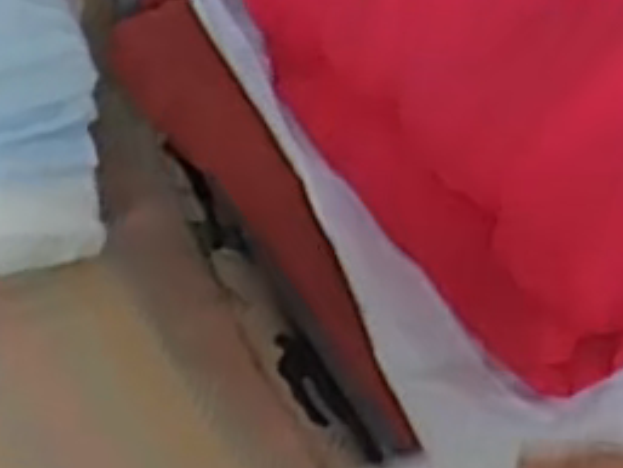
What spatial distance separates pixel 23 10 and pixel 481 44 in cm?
26.9

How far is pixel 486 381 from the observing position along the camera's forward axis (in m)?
0.706

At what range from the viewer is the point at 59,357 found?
0.812 m

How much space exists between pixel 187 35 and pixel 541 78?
0.226 metres

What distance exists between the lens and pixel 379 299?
2.411 feet

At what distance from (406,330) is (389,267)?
34mm

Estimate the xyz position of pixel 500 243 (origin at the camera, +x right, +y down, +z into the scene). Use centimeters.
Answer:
(9.3, 0.5, 69.2)

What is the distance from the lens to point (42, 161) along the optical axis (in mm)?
805

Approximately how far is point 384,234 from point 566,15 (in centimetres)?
16.5

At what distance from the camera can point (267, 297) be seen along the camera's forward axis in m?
0.813

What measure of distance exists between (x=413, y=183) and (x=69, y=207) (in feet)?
0.701

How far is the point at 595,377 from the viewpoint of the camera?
2.287ft

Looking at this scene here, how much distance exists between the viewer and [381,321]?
734mm

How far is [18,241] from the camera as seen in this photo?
0.814m

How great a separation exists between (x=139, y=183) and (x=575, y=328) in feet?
1.045

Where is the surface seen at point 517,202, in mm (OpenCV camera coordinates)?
(101, -15, 694)

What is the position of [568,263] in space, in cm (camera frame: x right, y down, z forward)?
(12.7, 1.4, 69.7)

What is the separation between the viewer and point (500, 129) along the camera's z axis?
0.721m
